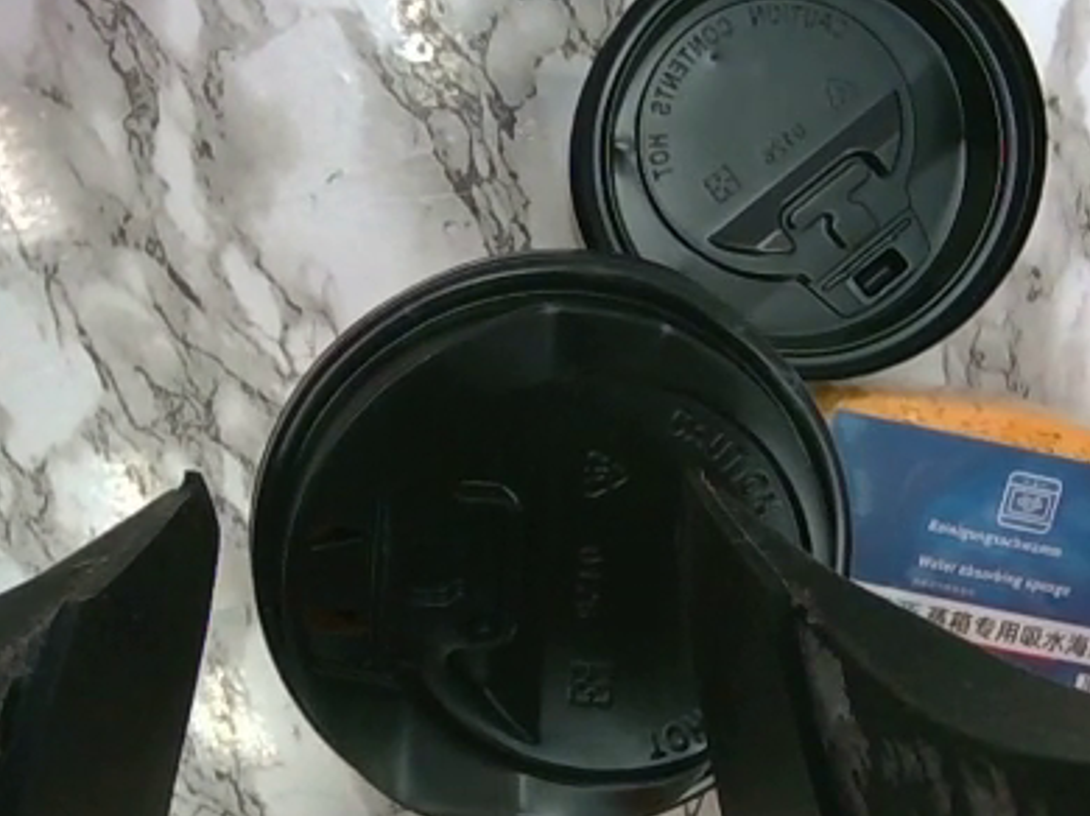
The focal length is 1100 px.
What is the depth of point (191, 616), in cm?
13.8
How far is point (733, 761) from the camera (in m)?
0.118
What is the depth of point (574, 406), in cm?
15.5
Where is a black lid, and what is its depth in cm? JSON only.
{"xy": [811, 118], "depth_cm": 23.1}
